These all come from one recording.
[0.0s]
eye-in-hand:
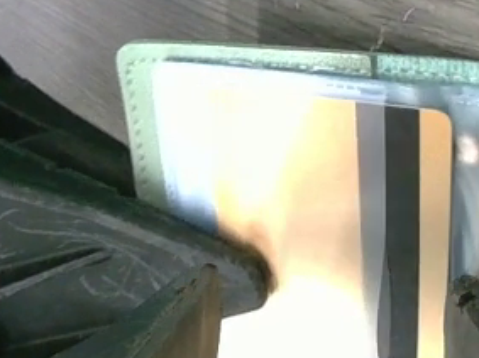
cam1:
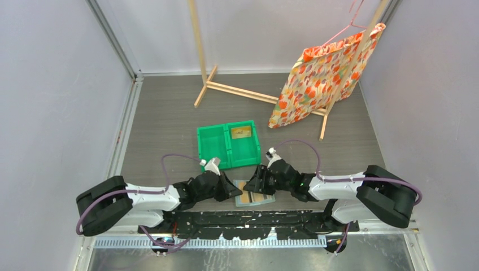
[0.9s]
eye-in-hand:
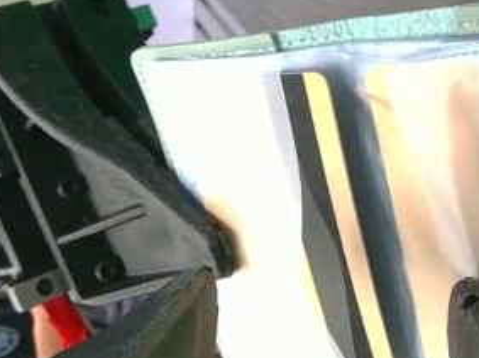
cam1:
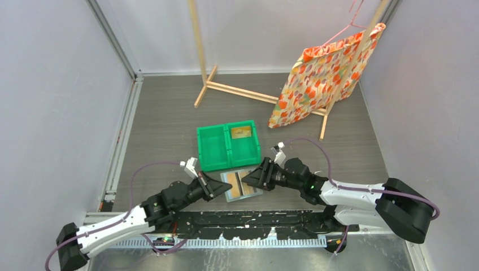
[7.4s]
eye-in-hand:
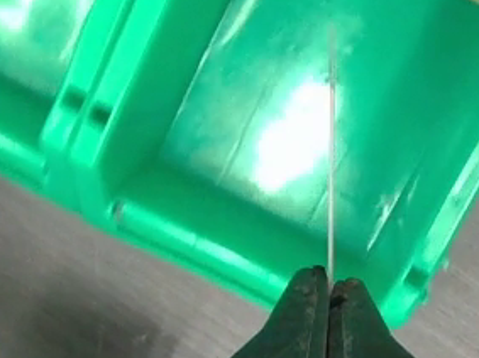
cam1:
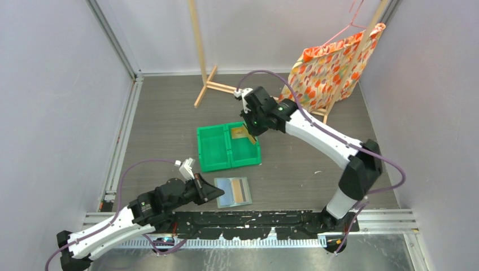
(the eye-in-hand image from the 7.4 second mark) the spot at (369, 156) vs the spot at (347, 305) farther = spot at (369, 156)
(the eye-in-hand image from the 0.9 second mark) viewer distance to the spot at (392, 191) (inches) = 5.8
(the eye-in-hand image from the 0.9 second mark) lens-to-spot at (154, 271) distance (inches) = 8.9
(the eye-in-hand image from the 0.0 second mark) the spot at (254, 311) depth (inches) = 7.0
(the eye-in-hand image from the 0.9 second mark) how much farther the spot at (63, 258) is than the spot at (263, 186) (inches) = 2.6
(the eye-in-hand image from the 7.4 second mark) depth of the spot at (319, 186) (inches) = 12.1
